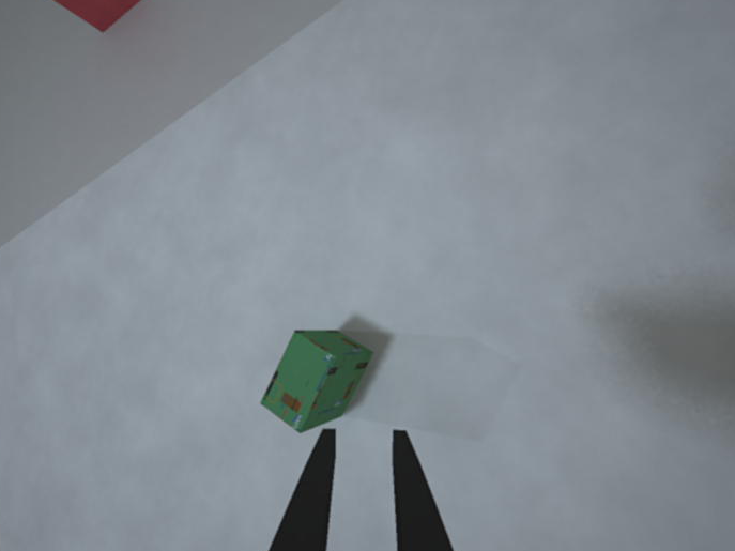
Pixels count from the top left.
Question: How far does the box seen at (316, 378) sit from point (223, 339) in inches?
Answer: 6.3 inches.

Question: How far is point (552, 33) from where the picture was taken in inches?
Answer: 13.3 inches.

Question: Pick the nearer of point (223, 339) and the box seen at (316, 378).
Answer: The box seen at (316, 378).

